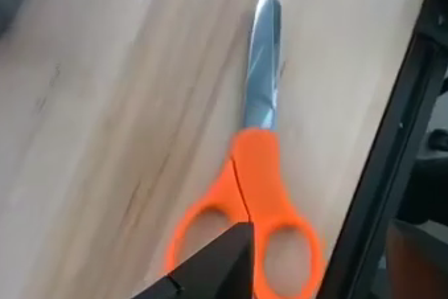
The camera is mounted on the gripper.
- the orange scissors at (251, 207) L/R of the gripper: Left
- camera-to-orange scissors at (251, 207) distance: 6.2 inches
